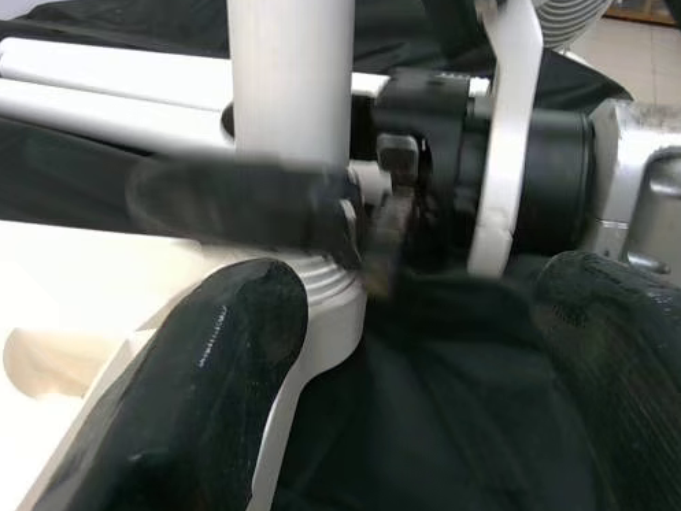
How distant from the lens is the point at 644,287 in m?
0.072

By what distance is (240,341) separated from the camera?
7.4 cm

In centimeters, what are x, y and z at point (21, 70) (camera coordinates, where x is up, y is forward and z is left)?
(14.4, 44.0, 24.7)

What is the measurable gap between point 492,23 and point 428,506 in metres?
0.140

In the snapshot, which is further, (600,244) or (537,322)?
(600,244)

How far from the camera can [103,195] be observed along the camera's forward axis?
31.3 cm

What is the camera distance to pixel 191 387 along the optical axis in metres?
0.062

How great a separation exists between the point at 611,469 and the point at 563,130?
0.113 meters

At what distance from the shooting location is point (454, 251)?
0.181m

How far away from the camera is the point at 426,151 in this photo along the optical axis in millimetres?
166

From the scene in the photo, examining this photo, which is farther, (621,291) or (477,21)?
(477,21)

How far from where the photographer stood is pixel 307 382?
8.08 inches

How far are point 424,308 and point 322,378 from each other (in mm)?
58

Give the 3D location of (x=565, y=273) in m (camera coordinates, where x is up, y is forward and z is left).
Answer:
(-0.003, 0.088, -0.036)

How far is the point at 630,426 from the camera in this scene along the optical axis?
68mm

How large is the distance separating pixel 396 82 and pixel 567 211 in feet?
0.220

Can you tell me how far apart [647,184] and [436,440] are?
0.104 meters

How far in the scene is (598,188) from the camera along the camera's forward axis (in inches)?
6.09

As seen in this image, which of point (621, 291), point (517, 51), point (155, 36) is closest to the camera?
point (621, 291)

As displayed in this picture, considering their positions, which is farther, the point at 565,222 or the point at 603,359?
the point at 565,222

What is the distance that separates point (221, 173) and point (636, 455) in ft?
0.419

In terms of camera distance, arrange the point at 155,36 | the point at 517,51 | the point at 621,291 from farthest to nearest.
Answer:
the point at 155,36
the point at 517,51
the point at 621,291

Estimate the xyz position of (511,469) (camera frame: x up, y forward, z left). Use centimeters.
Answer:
(-6.9, 17.8, -5.5)
